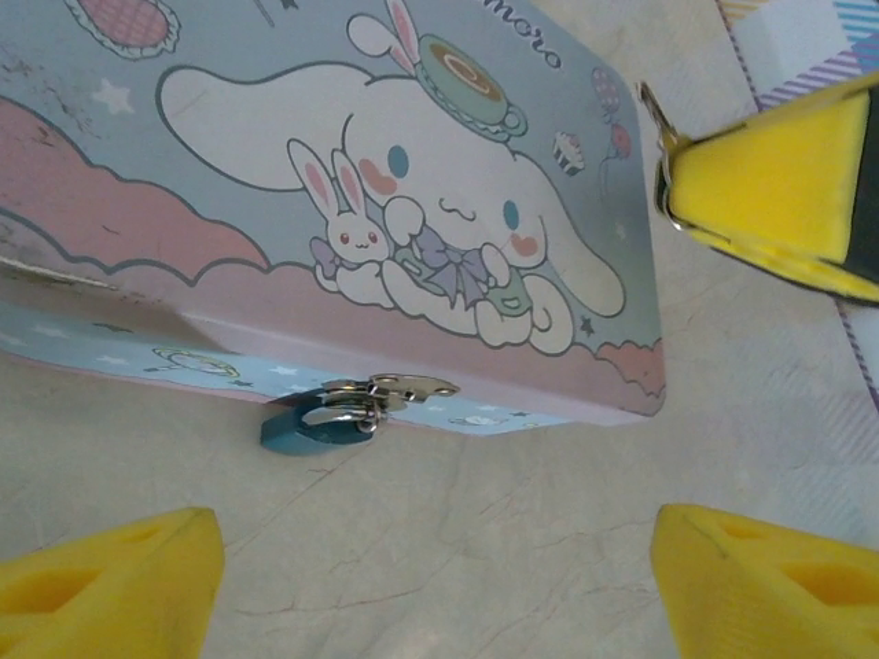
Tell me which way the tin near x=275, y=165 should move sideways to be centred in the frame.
Right.
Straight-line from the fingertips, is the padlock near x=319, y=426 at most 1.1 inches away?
No.
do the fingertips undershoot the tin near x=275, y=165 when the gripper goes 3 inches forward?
No.
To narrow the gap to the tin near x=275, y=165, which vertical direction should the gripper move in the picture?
Up.
